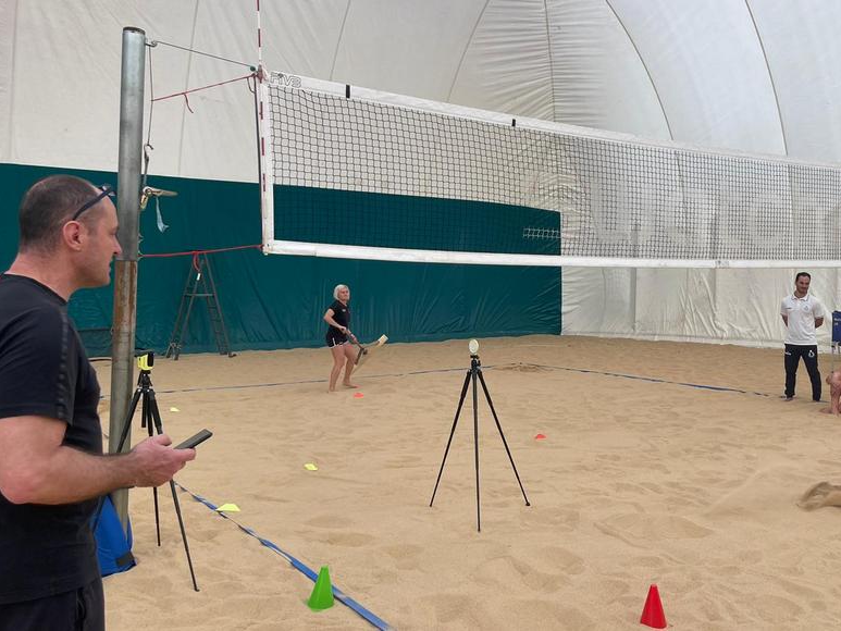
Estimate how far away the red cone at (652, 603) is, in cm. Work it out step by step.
Edge pixels: (650, 584), (662, 629)
Real size ≈ 18.8 cm
Apparent size = sqrt((662 - 650)^2 + (629 - 584)^2) = 47 px
Focal length ≈ 700 px
Distance from the camera = focal length * real size / apparent size = 700 * 18.8 / 47 = 280.0 cm
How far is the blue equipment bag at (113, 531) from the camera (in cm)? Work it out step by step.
Edge pixels: (107, 496), (119, 573)
Real size ≈ 37.2 cm
Apparent size = sqrt((119 - 107)^2 + (573 - 496)^2) = 78 px
Distance from the camera = focal length * real size / apparent size = 700 * 37.2 / 78 = 333.8 cm
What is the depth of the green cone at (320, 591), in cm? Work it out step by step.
Edge pixels: (328, 566), (313, 610)
Real size ≈ 20.2 cm
Apparent size = sqrt((328 - 313)^2 + (610 - 566)^2) = 46 px
Distance from the camera = focal length * real size / apparent size = 700 * 20.2 / 46 = 307.4 cm
